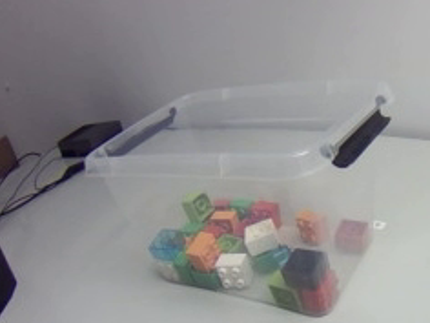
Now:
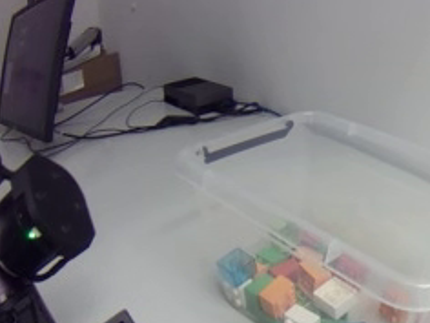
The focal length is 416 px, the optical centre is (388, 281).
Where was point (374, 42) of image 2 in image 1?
[231, 28]
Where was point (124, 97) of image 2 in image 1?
[25, 169]
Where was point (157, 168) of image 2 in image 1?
[74, 209]
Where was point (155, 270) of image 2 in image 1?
[98, 284]
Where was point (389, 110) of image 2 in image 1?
[262, 82]
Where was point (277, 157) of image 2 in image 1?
[171, 141]
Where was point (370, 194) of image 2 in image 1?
[258, 141]
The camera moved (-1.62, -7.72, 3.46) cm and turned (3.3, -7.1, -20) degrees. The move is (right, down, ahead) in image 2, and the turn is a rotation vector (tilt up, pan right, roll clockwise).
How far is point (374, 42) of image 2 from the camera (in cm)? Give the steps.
Match in image 1: (231, 28)
Lens distortion: too large to triangulate
Estimated depth ≈ 69.3 cm
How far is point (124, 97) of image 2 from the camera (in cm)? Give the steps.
Match in image 1: (25, 169)
Lens distortion: too large to triangulate
Estimated depth ≈ 109.2 cm
